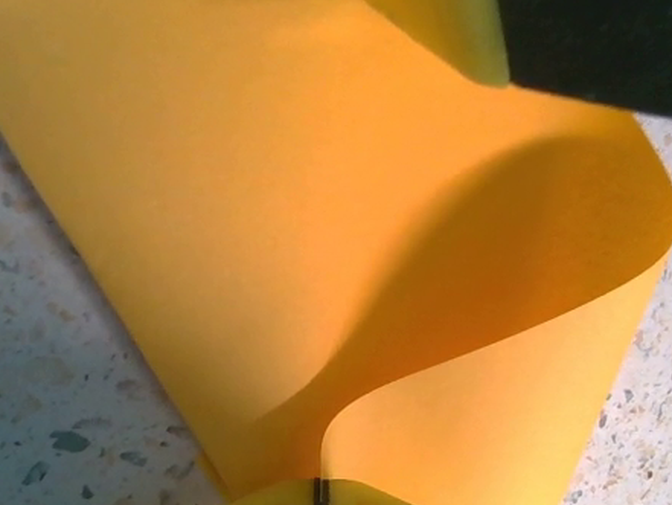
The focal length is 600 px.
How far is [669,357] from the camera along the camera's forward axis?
14.8cm

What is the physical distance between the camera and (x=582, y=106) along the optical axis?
0.12 m

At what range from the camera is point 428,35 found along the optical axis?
0.07 metres

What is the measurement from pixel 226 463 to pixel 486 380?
4.8cm

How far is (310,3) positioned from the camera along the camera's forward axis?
0.290 feet

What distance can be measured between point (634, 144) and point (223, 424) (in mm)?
99

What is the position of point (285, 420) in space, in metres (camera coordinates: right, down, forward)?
(-0.008, 0.027, 0.093)

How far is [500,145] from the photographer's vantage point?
0.11 meters

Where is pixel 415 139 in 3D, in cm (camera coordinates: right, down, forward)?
(1.3, -1.8, 10.0)

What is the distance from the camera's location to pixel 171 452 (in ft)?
0.28

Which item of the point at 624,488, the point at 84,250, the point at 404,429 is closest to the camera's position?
the point at 84,250

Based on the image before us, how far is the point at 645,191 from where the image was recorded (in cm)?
12.7

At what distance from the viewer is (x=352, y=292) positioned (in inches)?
3.81

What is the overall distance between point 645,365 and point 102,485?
0.407 feet

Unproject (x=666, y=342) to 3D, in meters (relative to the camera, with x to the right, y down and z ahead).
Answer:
(0.081, 0.022, 0.146)

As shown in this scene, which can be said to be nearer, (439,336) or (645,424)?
(439,336)

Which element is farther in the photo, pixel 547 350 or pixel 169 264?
pixel 547 350

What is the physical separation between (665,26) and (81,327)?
0.242 ft

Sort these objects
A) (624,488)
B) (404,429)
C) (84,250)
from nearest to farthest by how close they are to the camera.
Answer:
(84,250) → (404,429) → (624,488)

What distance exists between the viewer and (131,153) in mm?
78

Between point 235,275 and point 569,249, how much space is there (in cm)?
6.8

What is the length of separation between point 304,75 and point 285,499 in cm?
6.1

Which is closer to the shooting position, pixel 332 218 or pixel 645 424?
pixel 332 218
